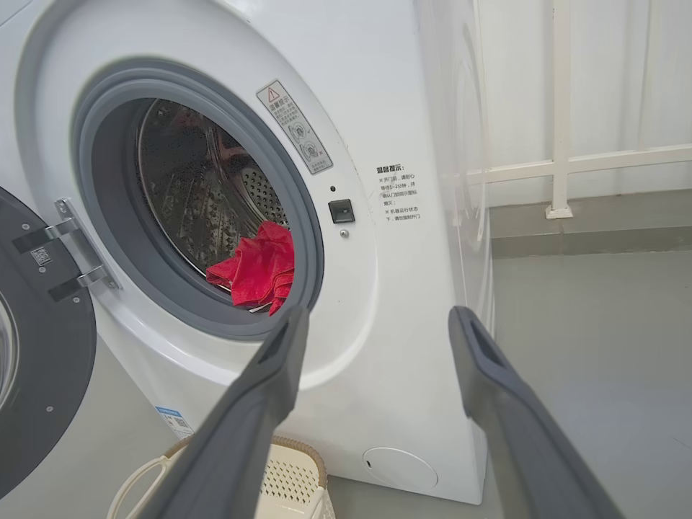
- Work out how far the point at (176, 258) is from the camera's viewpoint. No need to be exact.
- Estimated at 57 centimetres.
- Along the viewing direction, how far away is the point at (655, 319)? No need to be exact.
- It's roughly 67 centimetres from the lens.
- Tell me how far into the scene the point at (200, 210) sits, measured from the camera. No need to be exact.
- Close to 72 centimetres.
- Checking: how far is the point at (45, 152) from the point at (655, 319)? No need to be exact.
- Roughly 107 centimetres.
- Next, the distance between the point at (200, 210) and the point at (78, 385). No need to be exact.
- About 36 centimetres.
